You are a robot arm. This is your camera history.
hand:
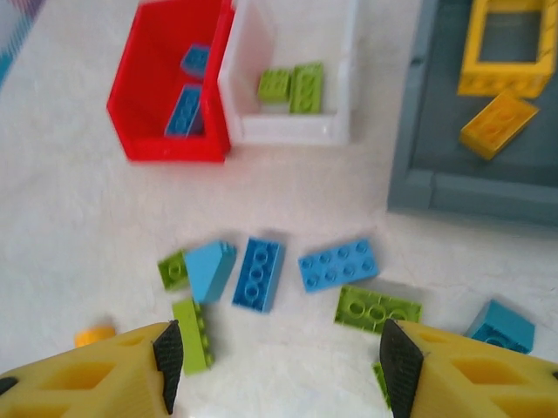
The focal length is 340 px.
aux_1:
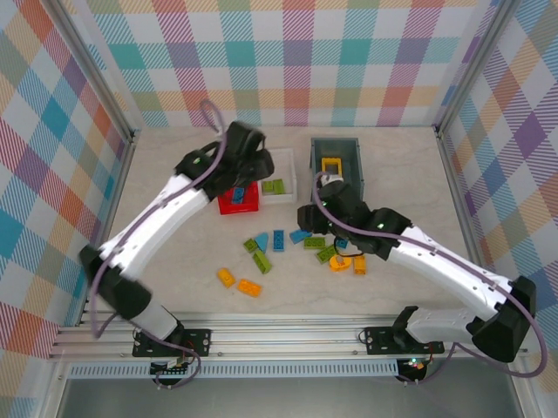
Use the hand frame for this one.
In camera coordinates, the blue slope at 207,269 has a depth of 12.3 inches.
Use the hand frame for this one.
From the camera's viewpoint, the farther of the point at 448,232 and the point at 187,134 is the point at 187,134.
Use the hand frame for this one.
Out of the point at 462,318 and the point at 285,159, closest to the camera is the point at 462,318.
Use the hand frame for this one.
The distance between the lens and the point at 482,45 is 12.7 inches.
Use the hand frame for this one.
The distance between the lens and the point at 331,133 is 12.2 inches.
